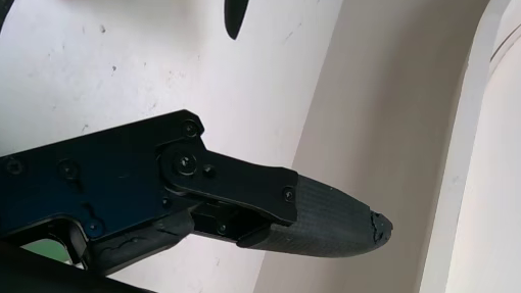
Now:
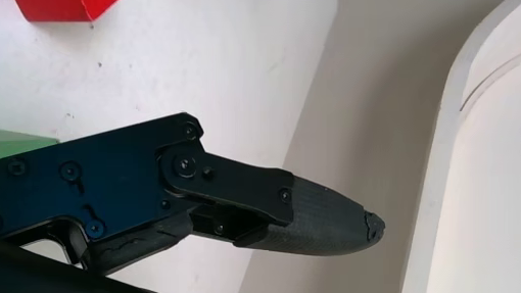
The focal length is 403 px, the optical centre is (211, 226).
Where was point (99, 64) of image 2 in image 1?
[113, 68]
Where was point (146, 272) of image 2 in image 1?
[171, 265]
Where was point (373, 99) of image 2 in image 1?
[393, 60]
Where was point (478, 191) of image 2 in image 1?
[505, 152]
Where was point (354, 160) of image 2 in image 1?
[375, 128]
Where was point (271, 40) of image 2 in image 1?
[286, 8]
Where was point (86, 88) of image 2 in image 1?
[102, 95]
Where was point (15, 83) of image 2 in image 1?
[31, 103]
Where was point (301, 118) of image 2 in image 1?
[318, 86]
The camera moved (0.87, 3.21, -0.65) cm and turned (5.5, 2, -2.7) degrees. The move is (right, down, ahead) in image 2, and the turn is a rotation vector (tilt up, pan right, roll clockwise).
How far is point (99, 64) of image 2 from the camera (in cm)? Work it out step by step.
Match in image 1: (113, 68)
Lens distortion: small
Corrected for the turn = (113, 68) rotated by (-5.5, -2, 2.7) degrees = (108, 105)
Shift in y = 105 - 64 = 41 px
Pixels from centre = 105 - 226 = -121 px
Depth = (focal length * move down - pixels from centre * move ahead) / shift = (403 * 3.21 - (-121) * (-0.65)) / 41 = (1293.63 - 78.65) / 41 = 1214.98 / 41 = 29.6 cm
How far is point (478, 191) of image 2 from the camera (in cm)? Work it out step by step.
Match in image 1: (505, 152)
Lens distortion: small
Corrected for the turn = (505, 152) rotated by (-5.5, -2, 2.7) degrees = (483, 206)
Shift in y = 206 - 191 = 15 px
Pixels from centre = 206 - 226 = -20 px
Depth = (focal length * move down - pixels from centre * move ahead) / shift = (403 * 3.21 - (-20) * (-0.65)) / 15 = (1293.63 - 13) / 15 = 1280.63 / 15 = 85.4 cm
